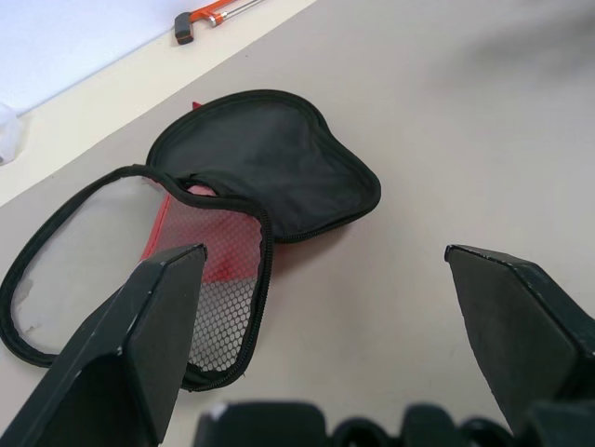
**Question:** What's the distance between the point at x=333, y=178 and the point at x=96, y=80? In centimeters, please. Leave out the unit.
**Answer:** 49

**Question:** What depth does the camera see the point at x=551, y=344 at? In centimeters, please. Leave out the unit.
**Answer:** 6

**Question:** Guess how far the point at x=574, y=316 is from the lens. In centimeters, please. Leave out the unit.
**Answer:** 6

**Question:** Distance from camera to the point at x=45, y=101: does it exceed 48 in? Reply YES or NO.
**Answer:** NO

